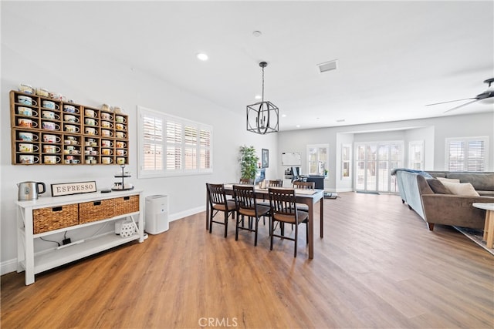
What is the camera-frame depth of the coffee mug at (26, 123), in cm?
215.8
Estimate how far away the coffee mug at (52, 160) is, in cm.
234.3
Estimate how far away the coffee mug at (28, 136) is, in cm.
216.6
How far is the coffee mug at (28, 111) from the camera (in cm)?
214.1
